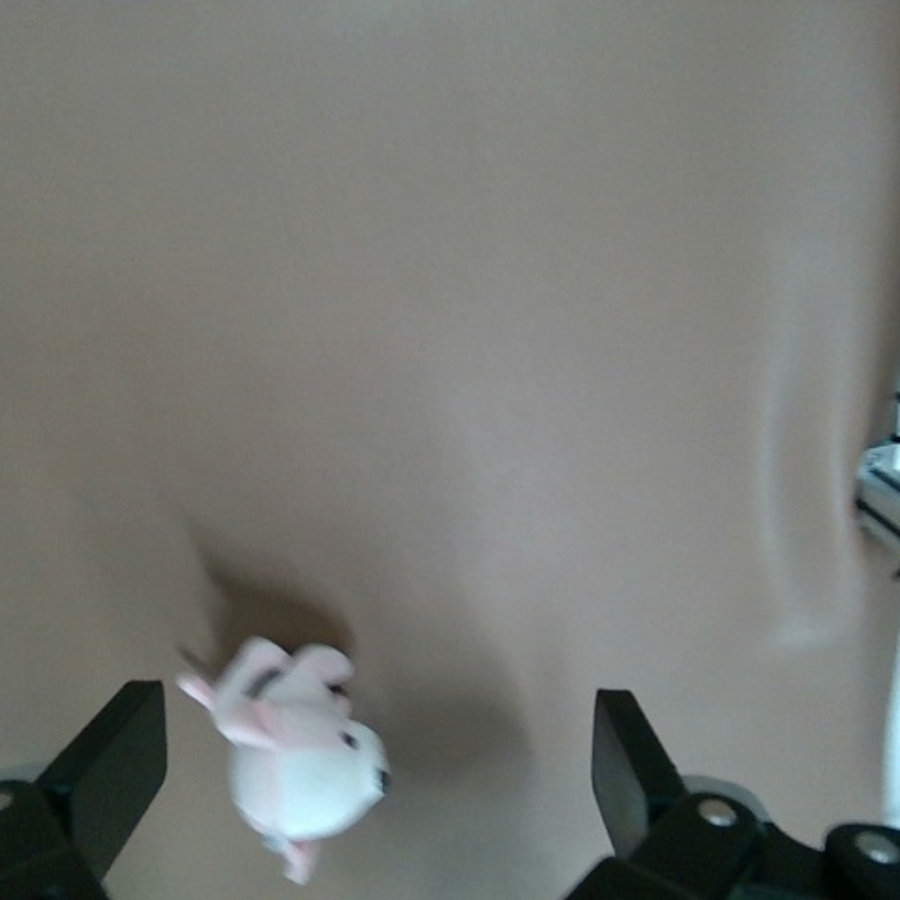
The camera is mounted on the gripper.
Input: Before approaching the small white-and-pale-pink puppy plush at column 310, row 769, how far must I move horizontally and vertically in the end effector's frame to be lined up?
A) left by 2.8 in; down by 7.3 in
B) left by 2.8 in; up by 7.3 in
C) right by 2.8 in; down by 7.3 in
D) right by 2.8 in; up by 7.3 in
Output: A
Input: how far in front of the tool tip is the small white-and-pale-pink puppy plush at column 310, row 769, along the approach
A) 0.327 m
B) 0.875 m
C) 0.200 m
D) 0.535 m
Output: A
